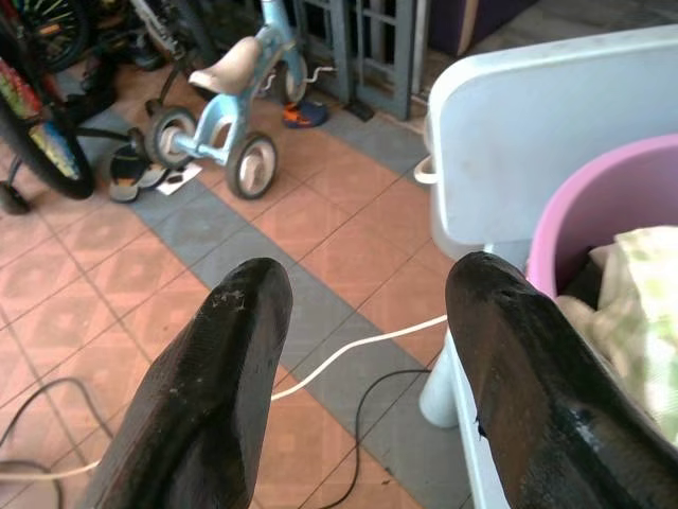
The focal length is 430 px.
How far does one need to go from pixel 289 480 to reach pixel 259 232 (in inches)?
22.91

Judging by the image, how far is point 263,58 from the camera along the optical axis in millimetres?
1171

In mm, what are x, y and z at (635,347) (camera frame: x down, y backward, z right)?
(56, -259, 176)

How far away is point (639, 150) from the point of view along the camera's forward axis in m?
0.326

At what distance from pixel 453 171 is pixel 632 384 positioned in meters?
0.207

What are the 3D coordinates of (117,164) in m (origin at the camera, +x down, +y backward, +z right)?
(-0.265, -1.252, -0.666)

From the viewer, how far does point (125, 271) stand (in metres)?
1.077

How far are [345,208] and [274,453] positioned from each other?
603mm

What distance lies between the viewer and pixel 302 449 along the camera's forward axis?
814 millimetres

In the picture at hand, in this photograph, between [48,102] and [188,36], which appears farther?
[188,36]

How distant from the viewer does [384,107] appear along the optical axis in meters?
1.303

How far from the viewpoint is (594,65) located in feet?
1.047

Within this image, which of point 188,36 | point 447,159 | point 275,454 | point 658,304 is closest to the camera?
point 658,304

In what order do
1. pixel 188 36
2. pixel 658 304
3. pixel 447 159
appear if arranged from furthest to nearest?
1. pixel 188 36
2. pixel 447 159
3. pixel 658 304

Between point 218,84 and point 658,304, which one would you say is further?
point 218,84

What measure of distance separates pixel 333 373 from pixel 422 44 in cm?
95.2

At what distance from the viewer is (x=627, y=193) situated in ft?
1.143

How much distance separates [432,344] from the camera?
0.906 m

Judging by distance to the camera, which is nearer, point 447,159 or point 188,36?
point 447,159

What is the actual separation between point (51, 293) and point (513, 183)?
44.07 inches

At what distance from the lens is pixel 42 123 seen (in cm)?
110.9

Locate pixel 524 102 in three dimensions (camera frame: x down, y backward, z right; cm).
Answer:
(-12.0, -33.5, 14.2)

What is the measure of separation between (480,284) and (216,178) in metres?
1.228
